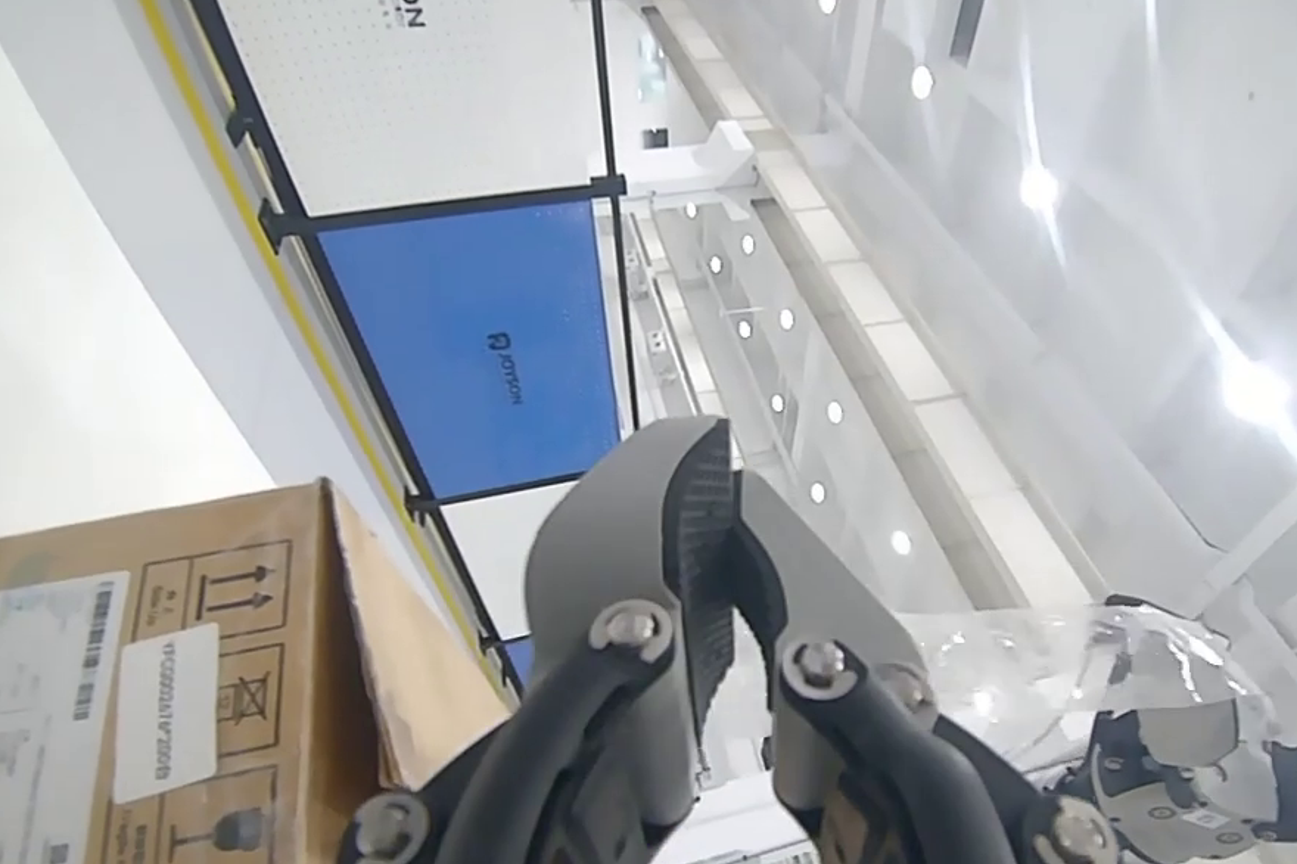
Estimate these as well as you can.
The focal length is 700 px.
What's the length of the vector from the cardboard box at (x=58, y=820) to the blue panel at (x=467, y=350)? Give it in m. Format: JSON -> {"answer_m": 2.775}
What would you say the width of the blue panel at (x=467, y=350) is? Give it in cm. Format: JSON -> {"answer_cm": 93.9}
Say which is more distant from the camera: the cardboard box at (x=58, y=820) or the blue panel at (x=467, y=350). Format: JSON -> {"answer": "blue panel"}
